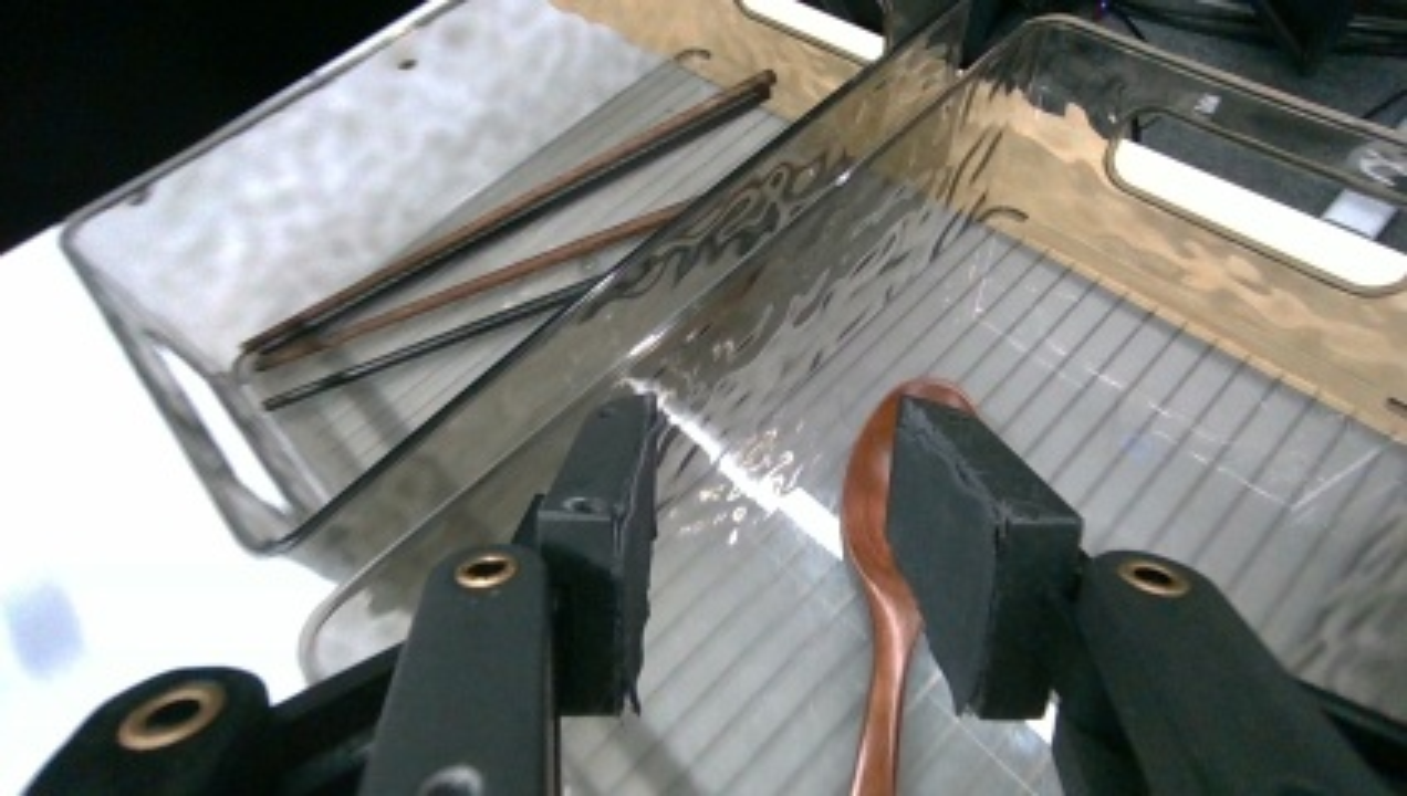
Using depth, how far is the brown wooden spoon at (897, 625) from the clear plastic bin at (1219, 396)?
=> 12.5 centimeters
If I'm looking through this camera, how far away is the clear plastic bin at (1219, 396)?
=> 21.8 centimeters
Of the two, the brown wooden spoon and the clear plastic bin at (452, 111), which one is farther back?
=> the clear plastic bin
